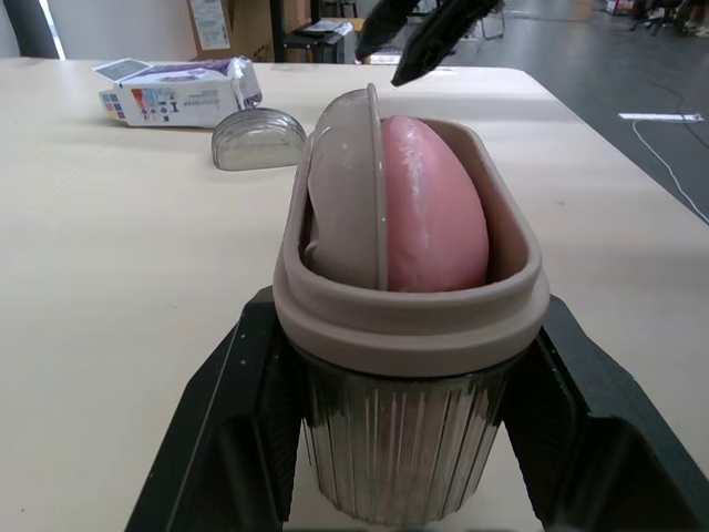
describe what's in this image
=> A black gripper holds a ribbed, see-through container with a taupe rim, with a pink rounded object and a taupe piece inside, above a pale table with a small carton and a clear lid-like piece on it.
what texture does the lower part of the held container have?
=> It has vertical ribs running down it.
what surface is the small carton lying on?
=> a pale cream tabletop
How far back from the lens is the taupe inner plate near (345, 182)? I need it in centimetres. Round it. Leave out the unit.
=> 6
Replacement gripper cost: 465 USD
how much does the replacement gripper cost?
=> 465 USD
